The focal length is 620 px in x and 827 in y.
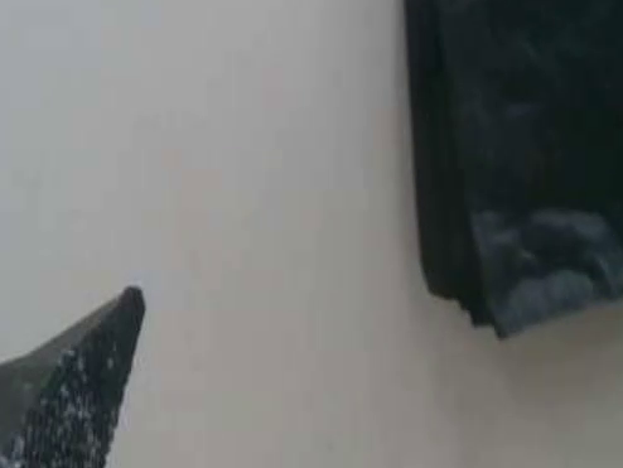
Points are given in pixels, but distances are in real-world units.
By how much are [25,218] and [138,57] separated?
12.7 cm

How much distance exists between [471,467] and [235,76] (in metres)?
0.304

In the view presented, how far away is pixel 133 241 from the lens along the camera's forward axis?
0.472m

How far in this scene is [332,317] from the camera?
1.592 ft

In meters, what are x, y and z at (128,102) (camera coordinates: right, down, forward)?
(-0.131, -0.071, 0.452)

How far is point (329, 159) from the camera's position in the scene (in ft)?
1.500

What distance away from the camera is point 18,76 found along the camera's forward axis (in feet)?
1.484

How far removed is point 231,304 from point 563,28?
0.920ft

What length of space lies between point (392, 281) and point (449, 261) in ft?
0.186

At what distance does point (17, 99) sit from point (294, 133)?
0.661 ft

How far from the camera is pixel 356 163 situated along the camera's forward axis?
458 mm

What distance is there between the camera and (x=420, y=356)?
1.616 feet

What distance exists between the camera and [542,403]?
49.6 centimetres

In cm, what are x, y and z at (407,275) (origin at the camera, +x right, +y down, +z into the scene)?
(7.7, 2.5, 47.9)

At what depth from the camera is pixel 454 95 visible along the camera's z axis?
0.403 metres

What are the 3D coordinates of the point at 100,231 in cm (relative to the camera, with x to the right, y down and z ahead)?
(-15.7, -0.1, 47.1)

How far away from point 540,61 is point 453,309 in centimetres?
16.4

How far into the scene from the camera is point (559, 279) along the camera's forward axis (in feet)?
1.350
